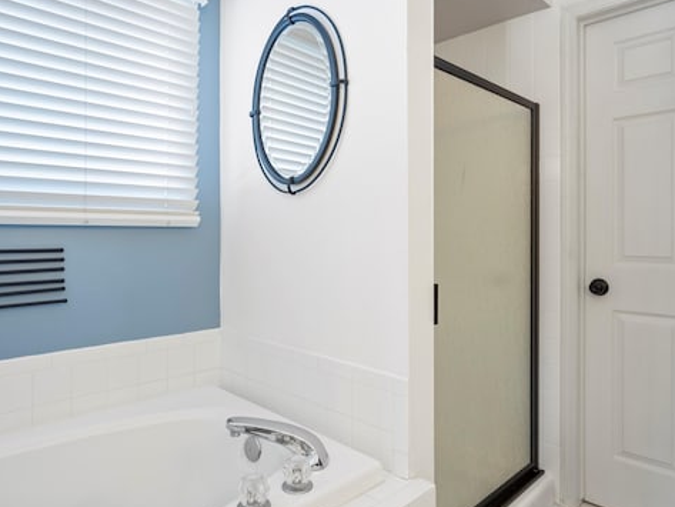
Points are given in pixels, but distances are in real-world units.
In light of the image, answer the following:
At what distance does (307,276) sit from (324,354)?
26 centimetres

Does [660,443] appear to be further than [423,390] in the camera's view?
Yes

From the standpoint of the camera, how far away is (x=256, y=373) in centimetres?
186

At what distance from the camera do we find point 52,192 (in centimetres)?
160

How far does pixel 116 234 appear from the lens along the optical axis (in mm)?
1763

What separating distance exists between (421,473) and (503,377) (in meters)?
0.71

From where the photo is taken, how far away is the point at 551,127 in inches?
81.9

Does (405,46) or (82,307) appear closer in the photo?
(405,46)

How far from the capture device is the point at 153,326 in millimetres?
1868

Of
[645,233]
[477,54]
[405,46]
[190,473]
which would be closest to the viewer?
[405,46]

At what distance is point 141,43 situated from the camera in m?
1.79

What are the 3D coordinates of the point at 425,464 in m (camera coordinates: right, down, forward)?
(0.25, 0.59, 1.39)

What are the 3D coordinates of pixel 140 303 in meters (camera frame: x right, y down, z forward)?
(-0.73, 0.18, 1.83)

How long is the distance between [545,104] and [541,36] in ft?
1.04

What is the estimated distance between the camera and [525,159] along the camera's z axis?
6.73 ft

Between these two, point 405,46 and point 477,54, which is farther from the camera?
point 477,54

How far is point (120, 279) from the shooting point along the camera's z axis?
5.83 feet

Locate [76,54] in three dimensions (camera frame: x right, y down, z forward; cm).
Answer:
(-87, -66, 163)

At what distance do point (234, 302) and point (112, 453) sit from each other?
0.67 metres

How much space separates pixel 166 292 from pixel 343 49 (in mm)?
1102

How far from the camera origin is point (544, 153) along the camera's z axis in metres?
2.11

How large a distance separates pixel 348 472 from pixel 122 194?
3.97 ft

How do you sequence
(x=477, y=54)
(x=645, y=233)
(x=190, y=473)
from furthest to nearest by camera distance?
(x=477, y=54) → (x=645, y=233) → (x=190, y=473)
